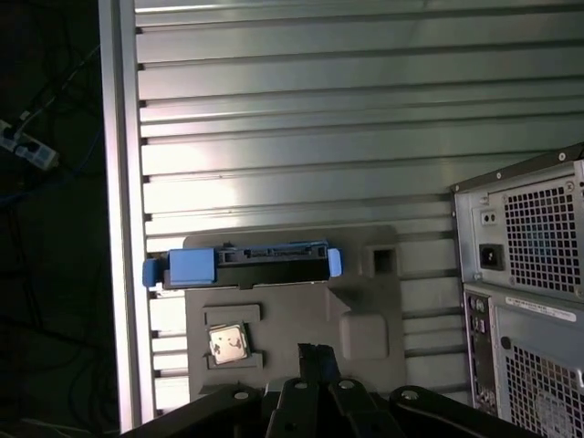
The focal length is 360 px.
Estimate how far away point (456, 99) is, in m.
0.385
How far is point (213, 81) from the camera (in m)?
0.378
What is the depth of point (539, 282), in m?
0.276
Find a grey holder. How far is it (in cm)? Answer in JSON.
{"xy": [292, 306], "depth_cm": 36.1}
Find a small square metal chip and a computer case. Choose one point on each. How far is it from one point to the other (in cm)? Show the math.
Small square metal chip: at (228, 343), depth ≈ 34.5 cm
Computer case: at (529, 273), depth ≈ 28.9 cm
Offset across the image ≈ 26.4 cm
Depth offset = 34.5 − 28.9 = 5.6 cm
Total distance = √(offset across the image² + depth offset²) = √(26.4² + 5.6²) = 27.0 cm
